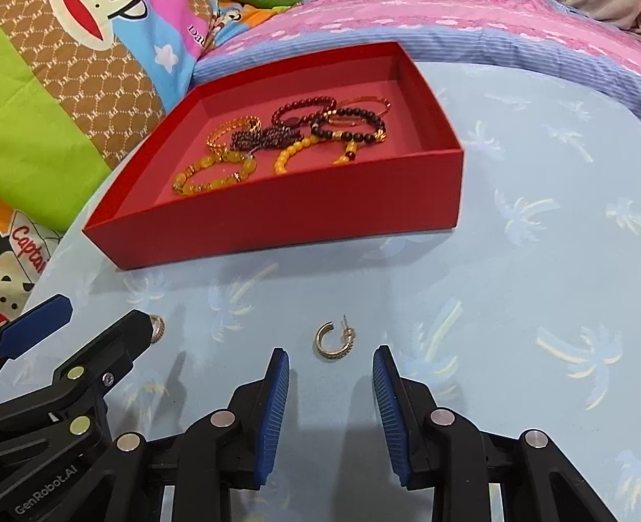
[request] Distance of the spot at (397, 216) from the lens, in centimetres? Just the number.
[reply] 15.8
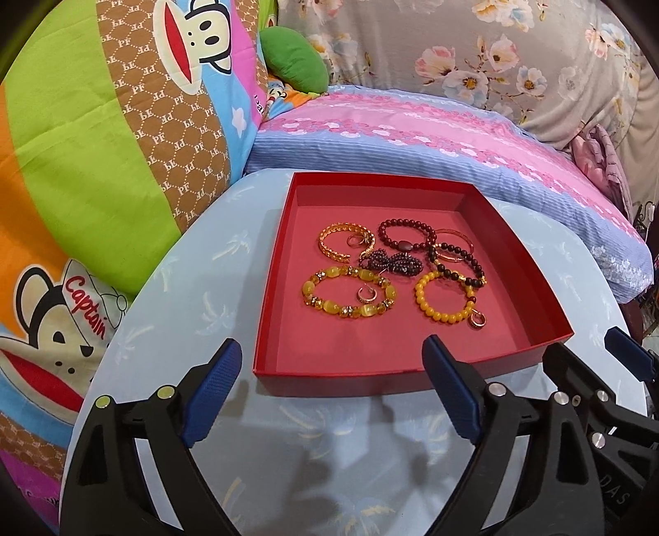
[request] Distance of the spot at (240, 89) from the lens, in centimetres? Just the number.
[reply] 36.7
